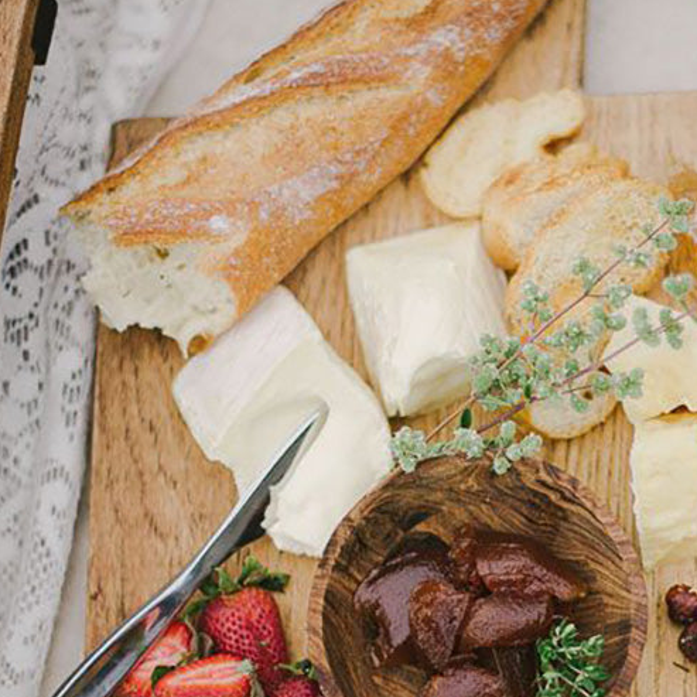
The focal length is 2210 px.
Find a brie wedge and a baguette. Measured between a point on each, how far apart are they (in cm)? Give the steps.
Brie wedge: pixel (274, 405), depth ≈ 85.3 cm
Baguette: pixel (320, 120), depth ≈ 85.8 cm
Offset across the image ≈ 11.2 cm
Depth offset = 85.8 − 85.3 = 0.5 cm
Distance = √(offset across the image² + depth offset²) = √(11.2² + 0.5²) = 11.2 cm
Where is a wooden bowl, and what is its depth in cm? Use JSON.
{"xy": [447, 513], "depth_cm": 82.2}
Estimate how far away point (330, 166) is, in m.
0.86
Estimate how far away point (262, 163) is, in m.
0.85
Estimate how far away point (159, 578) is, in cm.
86.9
